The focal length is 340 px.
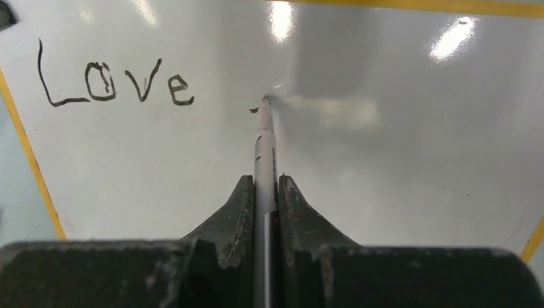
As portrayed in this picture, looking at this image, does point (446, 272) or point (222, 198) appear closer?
point (446, 272)

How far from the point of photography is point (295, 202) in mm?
109

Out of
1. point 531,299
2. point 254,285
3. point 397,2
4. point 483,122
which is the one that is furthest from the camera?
point 483,122

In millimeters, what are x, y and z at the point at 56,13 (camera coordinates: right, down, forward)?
(-122, -79, 186)

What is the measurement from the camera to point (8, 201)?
1.283 feet

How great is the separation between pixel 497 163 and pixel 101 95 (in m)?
0.239

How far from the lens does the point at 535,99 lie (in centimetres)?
17.0

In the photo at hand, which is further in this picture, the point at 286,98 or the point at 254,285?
the point at 286,98

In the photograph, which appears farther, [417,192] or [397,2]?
[417,192]

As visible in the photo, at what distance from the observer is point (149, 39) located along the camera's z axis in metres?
0.185

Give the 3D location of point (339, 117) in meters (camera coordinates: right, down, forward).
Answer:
(0.038, -0.021, 0.192)

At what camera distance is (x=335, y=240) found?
0.080 meters

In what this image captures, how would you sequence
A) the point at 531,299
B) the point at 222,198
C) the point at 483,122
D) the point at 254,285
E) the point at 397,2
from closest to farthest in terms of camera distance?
1. the point at 531,299
2. the point at 254,285
3. the point at 397,2
4. the point at 483,122
5. the point at 222,198

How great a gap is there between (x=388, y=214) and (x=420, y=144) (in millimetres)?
54

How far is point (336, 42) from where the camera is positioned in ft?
0.561

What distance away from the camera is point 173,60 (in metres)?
0.189

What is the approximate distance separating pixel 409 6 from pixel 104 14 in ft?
0.523

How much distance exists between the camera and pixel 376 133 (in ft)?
0.636

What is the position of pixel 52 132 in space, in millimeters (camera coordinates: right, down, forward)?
(-151, -15, 229)

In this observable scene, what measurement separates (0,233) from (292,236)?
0.439 meters

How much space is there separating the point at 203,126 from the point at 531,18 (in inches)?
6.96

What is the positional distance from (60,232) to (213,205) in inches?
5.70

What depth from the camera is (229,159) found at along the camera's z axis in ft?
0.713
